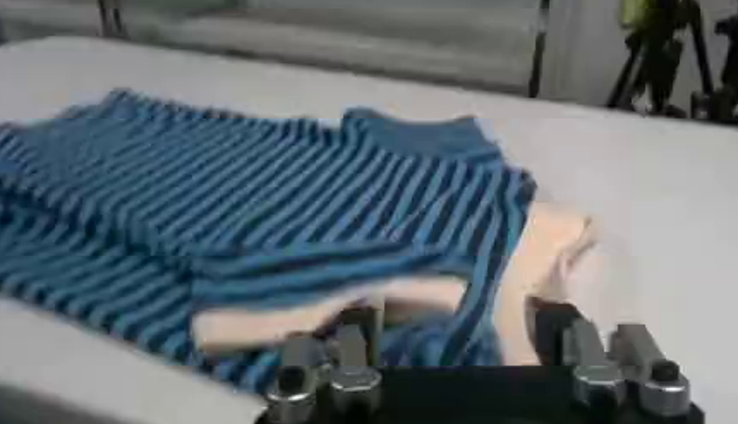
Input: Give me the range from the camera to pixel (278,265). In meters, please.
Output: 0.350 m
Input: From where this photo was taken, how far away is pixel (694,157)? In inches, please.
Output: 21.9 in
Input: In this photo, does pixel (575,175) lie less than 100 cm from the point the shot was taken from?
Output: yes
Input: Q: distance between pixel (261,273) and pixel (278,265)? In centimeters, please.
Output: 1.1 cm
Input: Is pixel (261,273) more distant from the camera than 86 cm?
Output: no
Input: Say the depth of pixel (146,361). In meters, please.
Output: 0.305 m
